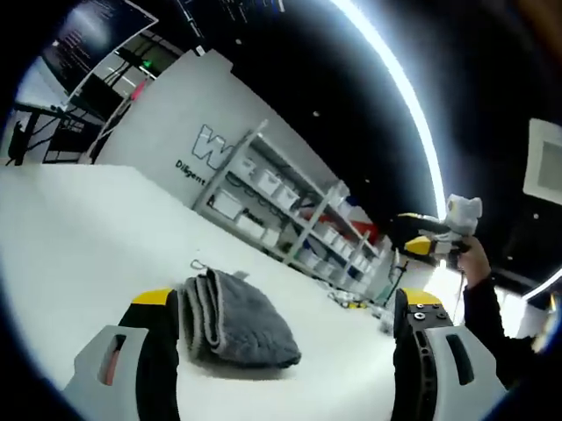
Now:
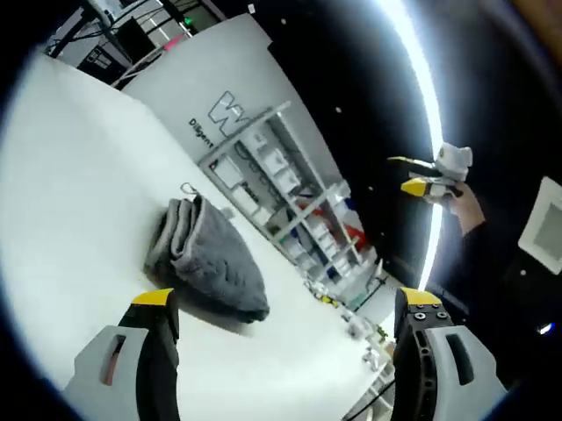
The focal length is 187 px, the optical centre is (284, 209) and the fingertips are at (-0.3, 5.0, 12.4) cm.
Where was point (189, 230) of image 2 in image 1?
[214, 313]
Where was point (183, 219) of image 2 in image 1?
[206, 303]
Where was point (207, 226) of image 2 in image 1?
[228, 301]
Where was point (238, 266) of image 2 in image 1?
[265, 327]
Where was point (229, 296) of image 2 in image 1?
[264, 357]
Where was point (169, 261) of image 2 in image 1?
[209, 350]
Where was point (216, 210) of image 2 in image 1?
[230, 278]
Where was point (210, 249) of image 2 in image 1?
[238, 325]
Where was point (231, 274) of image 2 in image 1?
[262, 340]
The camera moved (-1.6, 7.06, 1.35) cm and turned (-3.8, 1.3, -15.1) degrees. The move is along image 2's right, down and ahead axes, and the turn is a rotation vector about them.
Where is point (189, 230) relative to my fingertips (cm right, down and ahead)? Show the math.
In image 1: (214, 313)
Lens distortion: too large to triangulate
Depth by eye ≈ 21.6 cm
Right of the camera ≈ -12.1 cm
Down from the camera ≈ 2.6 cm
From the fingertips = (right, down, depth) − fingertips = (-12.1, 2.6, 21.6) − (-0.3, 5.0, 12.4) = (-11.8, -2.4, 9.2) cm
Would closing now pinch that exact spot? no
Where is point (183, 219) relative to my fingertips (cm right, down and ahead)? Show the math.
In image 1: (206, 303)
Lens distortion: too large to triangulate
Depth by eye ≈ 21.9 cm
Right of the camera ≈ -13.1 cm
Down from the camera ≈ 1.3 cm
From the fingertips = (right, down, depth) − fingertips = (-13.1, 1.3, 21.9) − (-0.3, 5.0, 12.4) = (-12.8, -3.7, 9.5) cm
Would closing now pinch that exact spot? no
